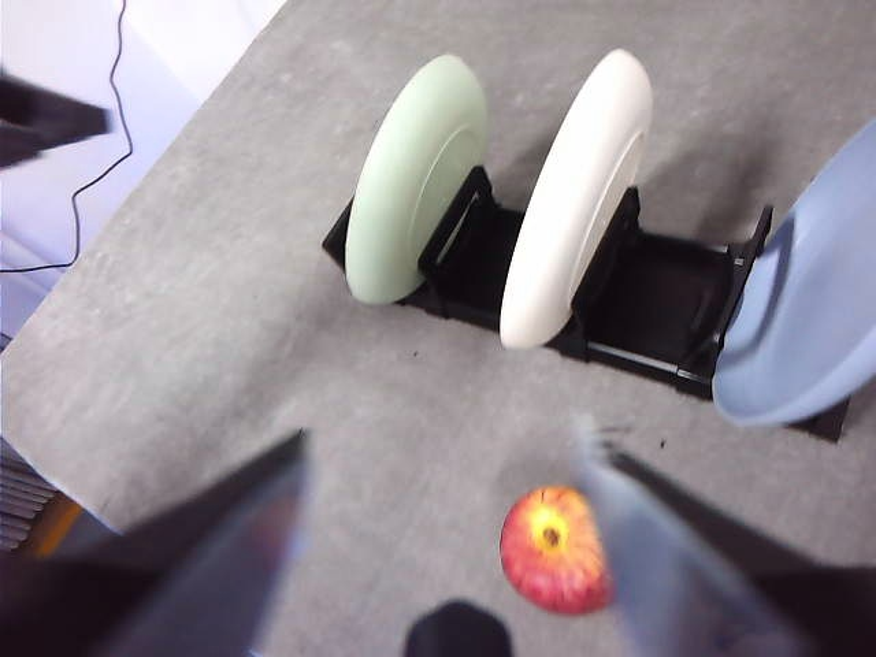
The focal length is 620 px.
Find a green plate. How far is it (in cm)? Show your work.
Position in the image: (411, 178)
Endpoints: (354, 298), (468, 67)
Apparent size = sqrt((468 - 354)^2 + (298 - 67)^2) = 258 px
Actual size: about 18.7 cm
Distance from the camera = focal length * actual size / apparent size = 620 * 18.7 / 258 = 44.9 cm
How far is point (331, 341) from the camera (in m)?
0.58
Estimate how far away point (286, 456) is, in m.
0.11
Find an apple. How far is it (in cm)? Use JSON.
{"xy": [553, 548], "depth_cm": 35.6}
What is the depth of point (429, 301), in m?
0.54
